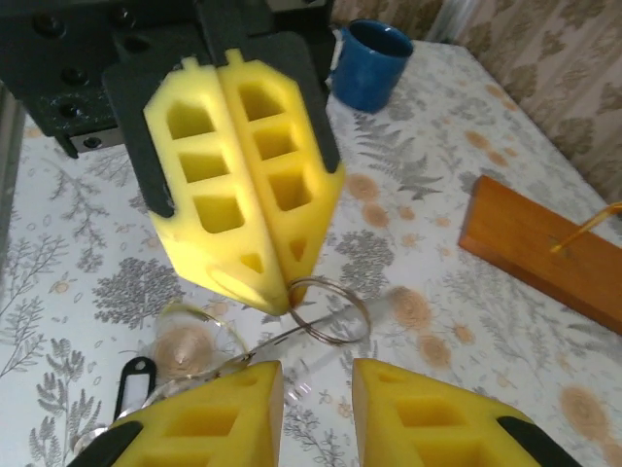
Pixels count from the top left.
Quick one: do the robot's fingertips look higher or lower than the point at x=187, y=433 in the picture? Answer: higher
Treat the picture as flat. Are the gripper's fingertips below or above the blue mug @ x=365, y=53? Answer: below
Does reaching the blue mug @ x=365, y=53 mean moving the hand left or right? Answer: right
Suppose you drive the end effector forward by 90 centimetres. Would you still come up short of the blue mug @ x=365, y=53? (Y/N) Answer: N
